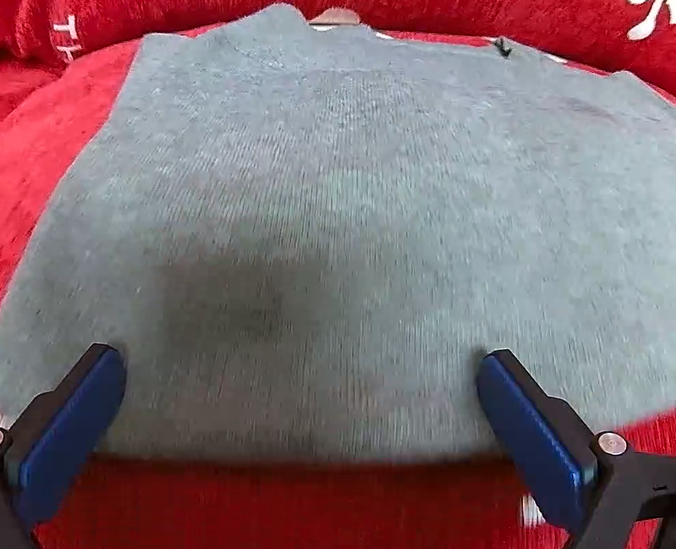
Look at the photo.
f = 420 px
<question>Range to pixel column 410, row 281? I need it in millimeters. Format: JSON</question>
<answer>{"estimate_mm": 124}</answer>
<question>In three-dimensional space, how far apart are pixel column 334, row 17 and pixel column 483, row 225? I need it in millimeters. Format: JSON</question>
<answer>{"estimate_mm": 266}</answer>
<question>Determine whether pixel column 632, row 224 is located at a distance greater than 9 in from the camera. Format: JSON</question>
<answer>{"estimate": false}</answer>
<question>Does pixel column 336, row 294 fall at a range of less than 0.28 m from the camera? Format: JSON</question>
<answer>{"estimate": true}</answer>
